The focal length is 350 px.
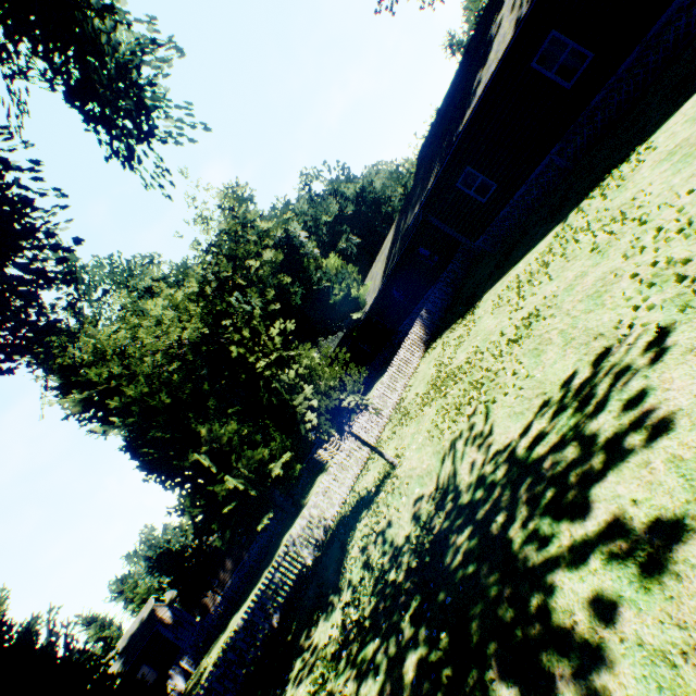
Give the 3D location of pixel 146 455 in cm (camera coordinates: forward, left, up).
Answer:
(2612, 1514, -804)

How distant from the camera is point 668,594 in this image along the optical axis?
2.64m

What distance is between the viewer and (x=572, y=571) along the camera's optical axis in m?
3.50

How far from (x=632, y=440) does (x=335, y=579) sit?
365 inches

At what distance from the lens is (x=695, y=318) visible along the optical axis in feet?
13.0

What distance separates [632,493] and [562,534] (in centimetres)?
90

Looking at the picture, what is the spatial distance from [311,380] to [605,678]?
8369 mm

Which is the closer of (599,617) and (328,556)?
(599,617)

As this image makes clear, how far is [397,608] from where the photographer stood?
6.37 m

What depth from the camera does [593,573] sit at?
3.28 metres

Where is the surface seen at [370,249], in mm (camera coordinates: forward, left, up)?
(48656, -3117, 13761)

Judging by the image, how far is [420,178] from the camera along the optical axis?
60.3ft

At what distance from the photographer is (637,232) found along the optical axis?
6238 mm

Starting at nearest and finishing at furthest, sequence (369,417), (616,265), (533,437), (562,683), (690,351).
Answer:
1. (562,683)
2. (690,351)
3. (533,437)
4. (616,265)
5. (369,417)

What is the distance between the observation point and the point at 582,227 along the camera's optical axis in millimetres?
8781

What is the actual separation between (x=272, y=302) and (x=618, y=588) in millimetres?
26909

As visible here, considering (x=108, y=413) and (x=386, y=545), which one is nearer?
(x=386, y=545)

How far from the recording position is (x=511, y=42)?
36.3 ft

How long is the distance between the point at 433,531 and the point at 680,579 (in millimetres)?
4735

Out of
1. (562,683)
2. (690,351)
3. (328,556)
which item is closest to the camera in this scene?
(562,683)

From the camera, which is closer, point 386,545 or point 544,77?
point 386,545

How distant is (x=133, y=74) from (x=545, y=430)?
18.2m

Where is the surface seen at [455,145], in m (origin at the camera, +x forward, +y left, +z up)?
(14.09, -4.34, 8.21)
